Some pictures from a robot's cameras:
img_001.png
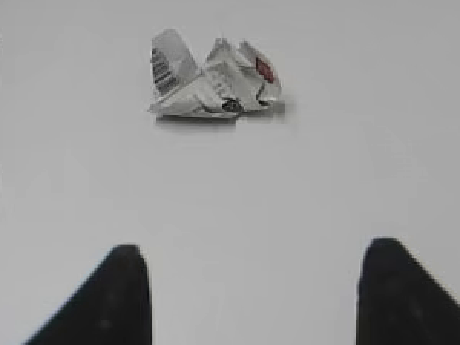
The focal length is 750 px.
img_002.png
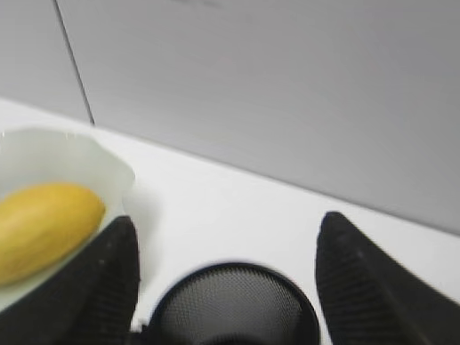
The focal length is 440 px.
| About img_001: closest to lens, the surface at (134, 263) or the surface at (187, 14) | the surface at (134, 263) |
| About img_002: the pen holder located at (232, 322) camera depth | 22.8 centimeters |
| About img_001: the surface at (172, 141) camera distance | 41.0 centimeters |
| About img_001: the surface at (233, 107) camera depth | 40.6 centimeters |
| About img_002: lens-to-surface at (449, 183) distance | 32.8 centimeters |
